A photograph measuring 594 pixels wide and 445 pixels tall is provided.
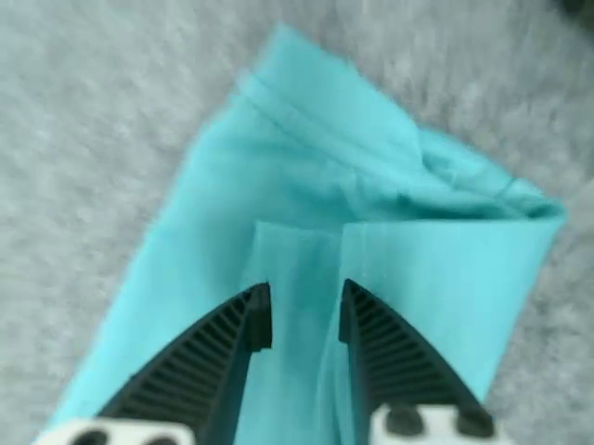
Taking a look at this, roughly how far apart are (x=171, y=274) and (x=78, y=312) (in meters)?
0.047

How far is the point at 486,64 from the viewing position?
0.520 feet

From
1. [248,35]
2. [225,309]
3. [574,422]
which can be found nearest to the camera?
[225,309]

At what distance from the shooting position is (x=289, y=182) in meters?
0.158

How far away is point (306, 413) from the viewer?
0.143 m

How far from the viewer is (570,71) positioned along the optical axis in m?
0.153

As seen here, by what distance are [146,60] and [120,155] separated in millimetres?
43

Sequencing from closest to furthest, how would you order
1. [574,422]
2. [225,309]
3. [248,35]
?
[225,309] < [574,422] < [248,35]

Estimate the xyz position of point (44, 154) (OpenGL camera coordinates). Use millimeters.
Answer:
(-113, 31, -189)

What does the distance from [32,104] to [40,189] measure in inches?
1.60

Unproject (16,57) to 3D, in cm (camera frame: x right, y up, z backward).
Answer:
(-13.2, 7.9, -19.8)

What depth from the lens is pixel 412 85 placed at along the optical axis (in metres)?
0.163

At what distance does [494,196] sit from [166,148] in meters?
0.129

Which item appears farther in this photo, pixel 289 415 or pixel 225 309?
pixel 289 415

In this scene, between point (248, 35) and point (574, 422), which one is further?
point (248, 35)

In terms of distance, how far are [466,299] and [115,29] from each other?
0.601 feet

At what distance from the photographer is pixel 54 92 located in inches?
7.54

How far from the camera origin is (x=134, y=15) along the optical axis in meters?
0.188

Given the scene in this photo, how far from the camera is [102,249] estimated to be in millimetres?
180

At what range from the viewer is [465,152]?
0.146m

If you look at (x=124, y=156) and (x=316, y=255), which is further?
(x=124, y=156)

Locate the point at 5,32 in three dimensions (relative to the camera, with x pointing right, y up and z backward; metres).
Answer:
(-0.140, 0.092, -0.201)

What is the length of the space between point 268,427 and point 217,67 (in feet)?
0.469
